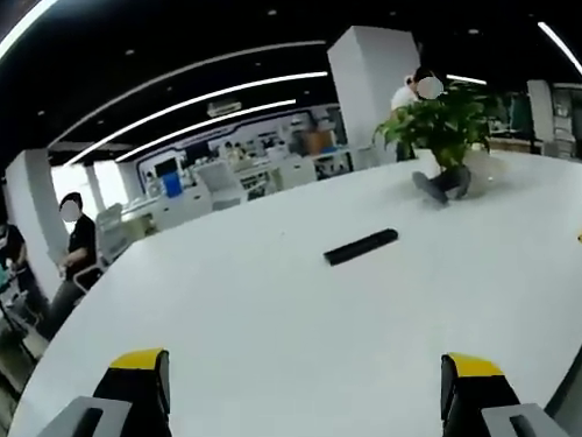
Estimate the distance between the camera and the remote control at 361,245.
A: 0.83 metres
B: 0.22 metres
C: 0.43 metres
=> C
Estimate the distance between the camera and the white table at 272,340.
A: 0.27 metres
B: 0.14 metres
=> A
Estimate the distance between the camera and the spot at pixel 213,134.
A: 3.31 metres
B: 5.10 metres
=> B
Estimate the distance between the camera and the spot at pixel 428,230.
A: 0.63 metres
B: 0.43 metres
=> B
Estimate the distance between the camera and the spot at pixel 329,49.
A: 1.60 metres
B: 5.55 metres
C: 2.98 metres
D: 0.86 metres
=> C
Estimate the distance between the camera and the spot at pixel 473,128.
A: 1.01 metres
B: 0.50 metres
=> B
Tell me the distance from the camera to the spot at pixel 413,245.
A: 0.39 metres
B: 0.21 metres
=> A
